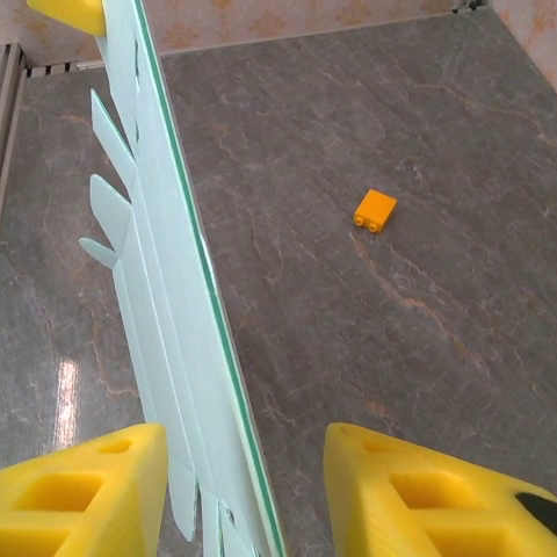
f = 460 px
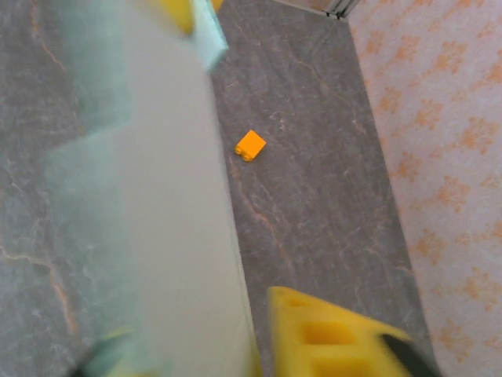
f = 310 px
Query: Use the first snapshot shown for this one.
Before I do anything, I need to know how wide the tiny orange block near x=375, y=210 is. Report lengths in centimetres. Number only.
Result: 3.4
